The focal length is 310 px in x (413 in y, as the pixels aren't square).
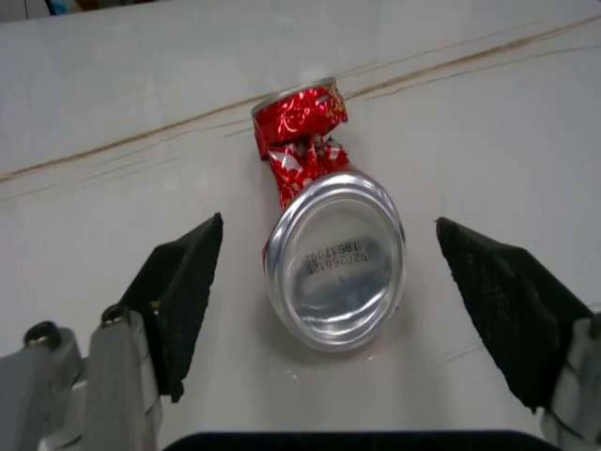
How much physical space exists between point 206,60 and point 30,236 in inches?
6.94

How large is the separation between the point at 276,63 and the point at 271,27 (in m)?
0.064

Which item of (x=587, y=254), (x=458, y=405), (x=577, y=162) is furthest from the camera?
(x=577, y=162)

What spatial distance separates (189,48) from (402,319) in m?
0.280

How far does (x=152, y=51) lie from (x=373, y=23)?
22.3cm

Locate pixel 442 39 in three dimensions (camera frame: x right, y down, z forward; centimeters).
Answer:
(13.4, -12.7, 27.5)

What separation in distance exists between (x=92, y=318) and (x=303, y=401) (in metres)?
0.106

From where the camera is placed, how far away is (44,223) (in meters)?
0.182

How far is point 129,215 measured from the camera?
0.180 meters

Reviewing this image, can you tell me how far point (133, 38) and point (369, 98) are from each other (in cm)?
26.2

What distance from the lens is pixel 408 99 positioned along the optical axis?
0.745 ft

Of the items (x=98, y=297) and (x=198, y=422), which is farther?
(x=98, y=297)

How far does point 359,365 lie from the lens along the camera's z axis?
124 mm

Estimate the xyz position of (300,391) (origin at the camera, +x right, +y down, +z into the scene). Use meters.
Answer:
(0.002, 0.050, 0.121)

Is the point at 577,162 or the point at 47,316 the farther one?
the point at 577,162

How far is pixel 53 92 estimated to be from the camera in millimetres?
271

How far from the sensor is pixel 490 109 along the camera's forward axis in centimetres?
21.3

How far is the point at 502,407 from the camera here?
113mm

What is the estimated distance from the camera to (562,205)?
0.532 feet

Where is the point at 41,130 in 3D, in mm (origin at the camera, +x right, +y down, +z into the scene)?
(-203, -57, 239)

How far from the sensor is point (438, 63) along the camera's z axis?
0.253 m

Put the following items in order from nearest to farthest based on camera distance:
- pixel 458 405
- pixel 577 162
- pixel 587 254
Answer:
pixel 458 405 → pixel 587 254 → pixel 577 162

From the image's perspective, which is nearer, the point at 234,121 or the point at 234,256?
the point at 234,256
